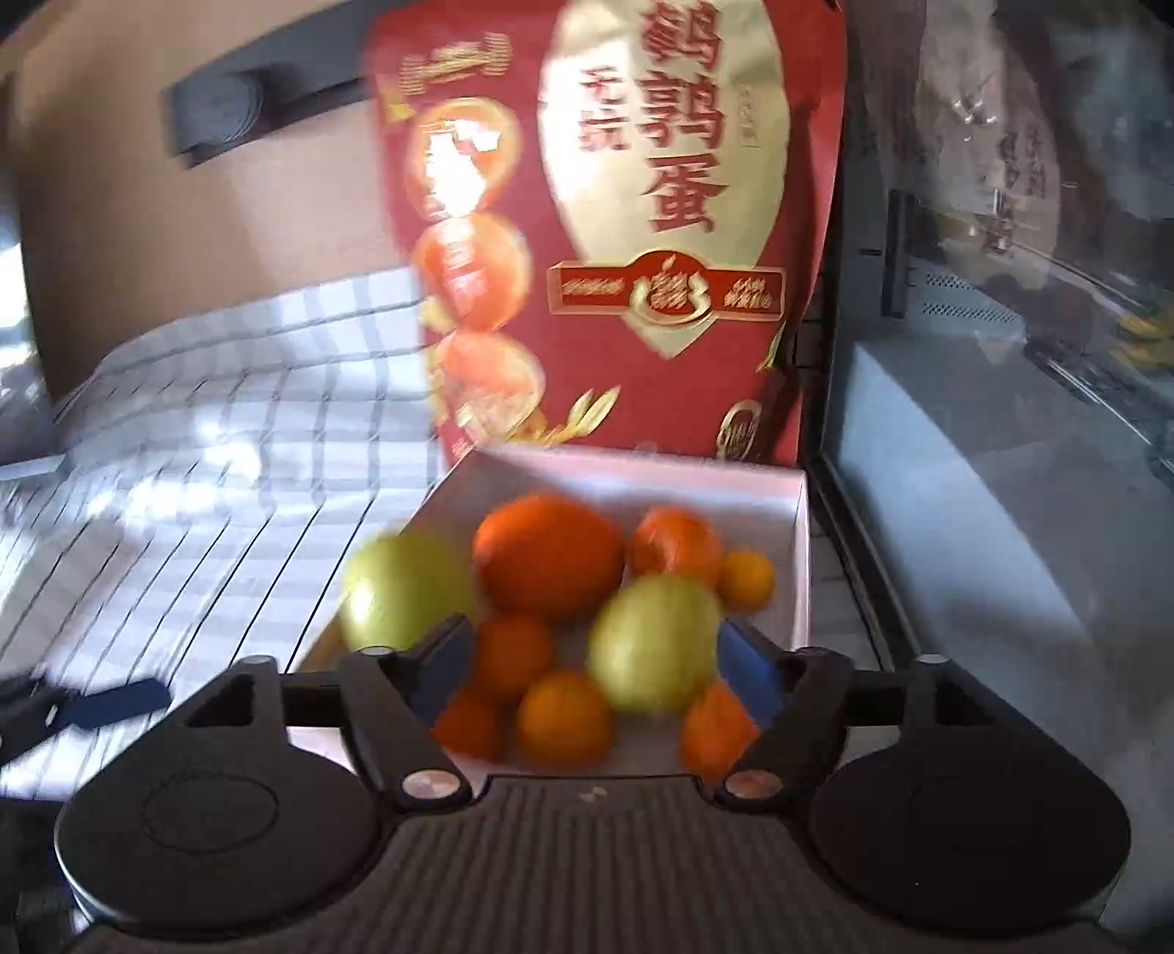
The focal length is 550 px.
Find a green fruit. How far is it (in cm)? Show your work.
Location: (654, 639)
Edge pixels: (646, 714), (660, 573)
Apparent size = √((660 - 646)² + (714 - 573)²) = 142 px
Actual size ≈ 6.1 cm
Distance = focal length · actual size / apparent size = 550 · 6.1 / 142 = 23.6 cm
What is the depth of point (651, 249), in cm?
24.9
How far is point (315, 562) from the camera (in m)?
0.355
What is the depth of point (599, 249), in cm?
25.6
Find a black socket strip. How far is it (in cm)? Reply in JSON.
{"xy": [221, 111], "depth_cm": 26.6}
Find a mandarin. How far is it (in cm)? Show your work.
Location: (676, 547)
Edge pixels: (632, 536), (724, 552)
Apparent size = √((724 - 632)² + (552 - 536)²) = 93 px
Actual size ≈ 4.6 cm
Distance = focal length · actual size / apparent size = 550 · 4.6 / 93 = 27.2 cm
